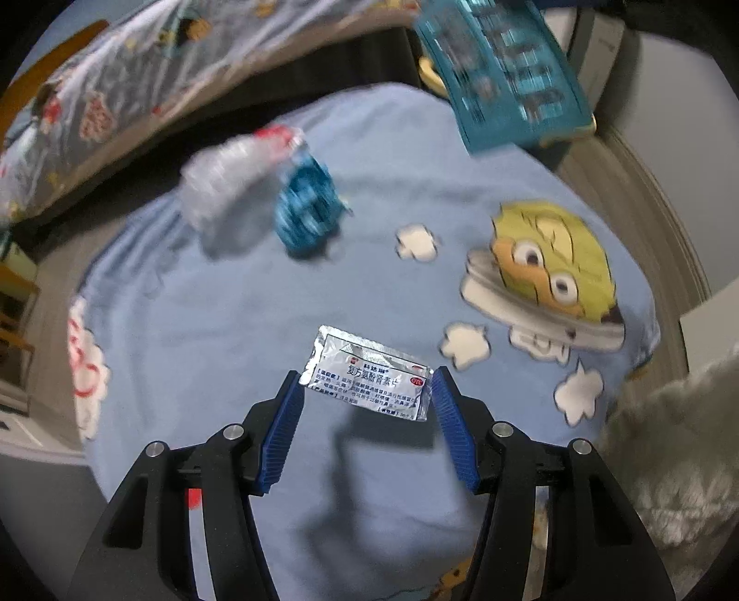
Operator: What's the z-distance of the surface at 529,273 from the camera, in centimetres? Return JSON.
Robot: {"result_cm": 18.2}
Operator: What's the z-distance of the surface at 512,180 from the camera, in centimetres? Return JSON.
Robot: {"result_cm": 21.6}
Operator: What's the z-distance of the surface at 359,340 from the camera, in centimetres? Return JSON.
Robot: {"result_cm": 12.0}
Operator: What's the z-distance of the surface at 258,452 from the camera, in centimetres? Return JSON.
Robot: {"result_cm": 6.7}
Operator: What's the z-distance of the surface at 518,394 from the camera, in centimetres? Return JSON.
Robot: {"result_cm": 15.0}
Operator: What's the z-distance of the surface at 153,382 from the camera, in centimetres? Return JSON.
Robot: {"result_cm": 16.2}
Operator: How much distance separates the camera from the surface at 540,244, in centimetres? Return JSON.
Robot: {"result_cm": 19.1}
